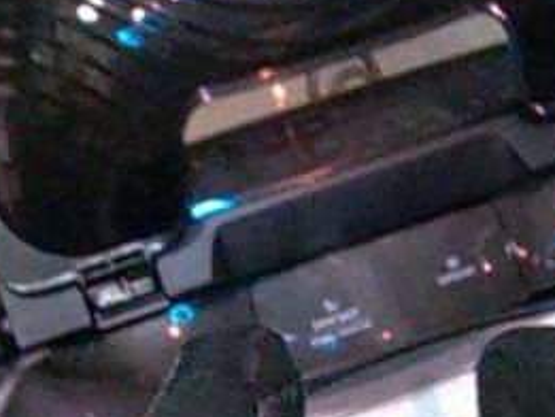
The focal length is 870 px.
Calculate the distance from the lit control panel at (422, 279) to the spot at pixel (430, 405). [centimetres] Estimated: 10.2cm.
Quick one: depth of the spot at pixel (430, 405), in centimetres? Roughly 62.8cm.
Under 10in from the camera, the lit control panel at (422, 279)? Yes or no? No.
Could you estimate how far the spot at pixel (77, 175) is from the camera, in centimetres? Maybe 55.1cm.
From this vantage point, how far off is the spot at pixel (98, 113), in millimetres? Maybe 543mm.
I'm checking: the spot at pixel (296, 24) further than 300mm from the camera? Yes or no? Yes.
